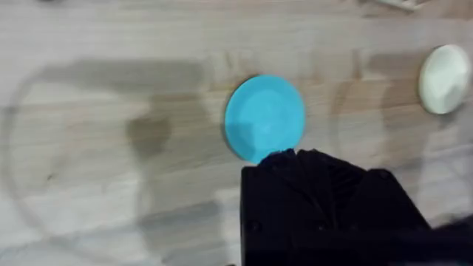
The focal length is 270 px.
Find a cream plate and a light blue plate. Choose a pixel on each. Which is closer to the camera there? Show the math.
Cream plate: at (445, 78), depth ≈ 45.9 cm
Light blue plate: at (264, 117), depth ≈ 35.3 cm
Depths: 35.3 < 45.9
Closer to the camera: light blue plate
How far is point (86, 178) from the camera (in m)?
0.290
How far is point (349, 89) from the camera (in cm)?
39.9
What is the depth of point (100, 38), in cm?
27.9
